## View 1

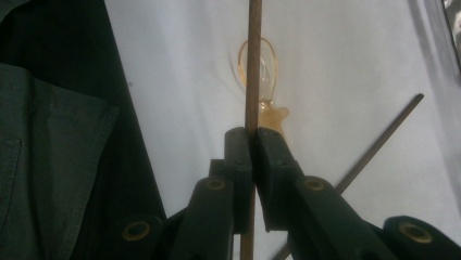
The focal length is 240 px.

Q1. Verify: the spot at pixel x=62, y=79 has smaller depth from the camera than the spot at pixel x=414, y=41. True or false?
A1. false

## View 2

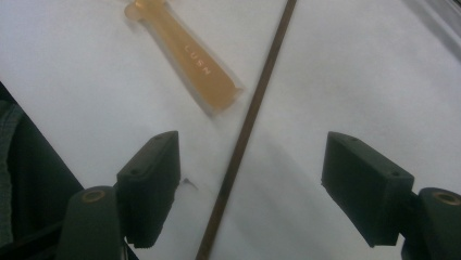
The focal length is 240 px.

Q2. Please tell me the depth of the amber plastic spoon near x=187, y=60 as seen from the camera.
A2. about 12.3 centimeters

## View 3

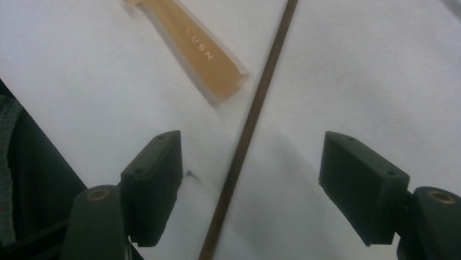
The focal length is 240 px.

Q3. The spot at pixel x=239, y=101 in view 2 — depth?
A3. about 13.7 centimeters

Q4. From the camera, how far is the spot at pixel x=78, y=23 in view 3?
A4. about 12.9 centimeters

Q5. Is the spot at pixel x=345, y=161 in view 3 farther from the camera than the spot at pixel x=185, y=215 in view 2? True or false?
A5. false

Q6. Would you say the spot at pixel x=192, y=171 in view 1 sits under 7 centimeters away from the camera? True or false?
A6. false

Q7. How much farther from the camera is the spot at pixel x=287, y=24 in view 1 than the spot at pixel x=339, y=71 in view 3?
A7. 4.7 centimeters

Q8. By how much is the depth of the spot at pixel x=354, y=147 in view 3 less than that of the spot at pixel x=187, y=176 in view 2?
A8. 5.1 centimeters

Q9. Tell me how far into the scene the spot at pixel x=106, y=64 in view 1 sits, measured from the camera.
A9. about 23.1 centimeters

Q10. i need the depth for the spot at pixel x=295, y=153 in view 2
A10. about 13.5 centimeters

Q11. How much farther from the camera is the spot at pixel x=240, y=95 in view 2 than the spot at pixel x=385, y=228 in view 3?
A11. 7.0 centimeters

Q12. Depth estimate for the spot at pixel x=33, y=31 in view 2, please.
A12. about 13.5 centimeters

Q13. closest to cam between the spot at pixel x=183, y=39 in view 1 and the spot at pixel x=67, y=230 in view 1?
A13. the spot at pixel x=183, y=39 in view 1

